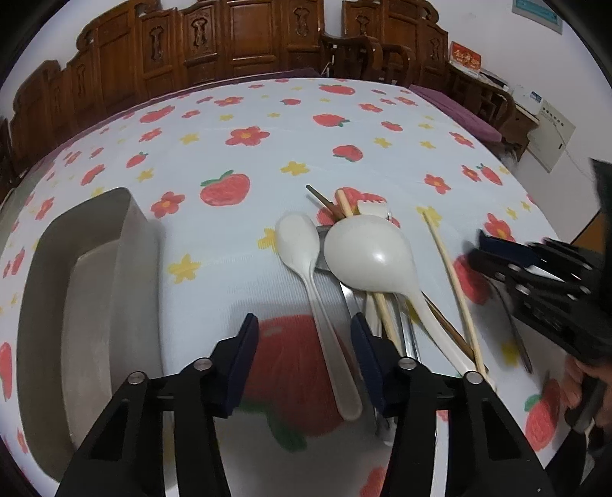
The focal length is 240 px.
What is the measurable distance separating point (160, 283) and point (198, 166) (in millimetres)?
144

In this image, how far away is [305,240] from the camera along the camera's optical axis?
0.530ft

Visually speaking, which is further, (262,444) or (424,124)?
(424,124)

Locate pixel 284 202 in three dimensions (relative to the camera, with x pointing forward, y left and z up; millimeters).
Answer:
(200, 18, 50)

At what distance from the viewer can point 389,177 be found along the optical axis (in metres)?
0.230

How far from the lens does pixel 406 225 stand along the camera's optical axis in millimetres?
194

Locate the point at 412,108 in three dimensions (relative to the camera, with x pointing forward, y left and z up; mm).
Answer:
(386, -227, 323)

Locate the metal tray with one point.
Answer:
(96, 291)

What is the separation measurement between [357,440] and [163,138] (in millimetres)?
412

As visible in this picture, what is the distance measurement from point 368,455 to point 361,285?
0.106 meters

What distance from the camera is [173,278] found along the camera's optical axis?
0.508 feet

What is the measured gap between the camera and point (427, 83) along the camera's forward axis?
37.94 inches

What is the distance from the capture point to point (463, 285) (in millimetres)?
163

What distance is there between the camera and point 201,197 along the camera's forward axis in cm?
20.1

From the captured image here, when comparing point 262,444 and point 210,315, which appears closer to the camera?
point 262,444

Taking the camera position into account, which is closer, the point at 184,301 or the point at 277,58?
the point at 184,301

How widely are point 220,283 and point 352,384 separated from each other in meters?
0.109

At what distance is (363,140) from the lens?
27.2 cm
